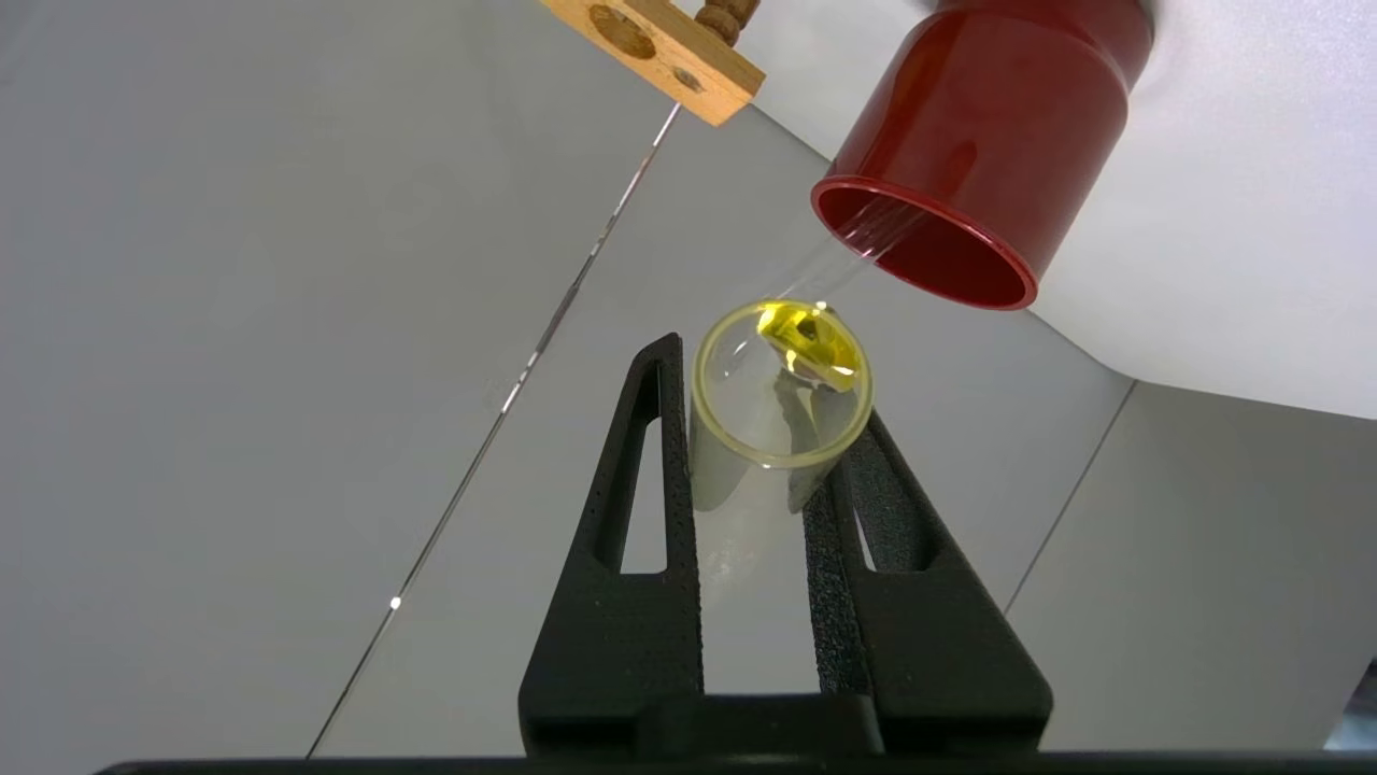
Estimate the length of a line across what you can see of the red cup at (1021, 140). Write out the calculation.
True size: about 7.5 cm
Edge pixels: (887, 70), (1095, 179)
Size in the image = sqrt((1095 - 887)^2 + (179 - 70)^2) = 235 px
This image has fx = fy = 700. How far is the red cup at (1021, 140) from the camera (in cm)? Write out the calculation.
Distance = focal length * true size / size in the image = 700 * 7.5 / 235 = 22.3 cm
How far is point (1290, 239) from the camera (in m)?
0.279
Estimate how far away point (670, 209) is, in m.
0.428
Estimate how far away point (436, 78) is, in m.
0.381
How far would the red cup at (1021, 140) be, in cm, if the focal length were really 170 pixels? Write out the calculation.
Distance = focal length * true size / size in the image = 170 * 7.5 / 235 = 5.4 cm
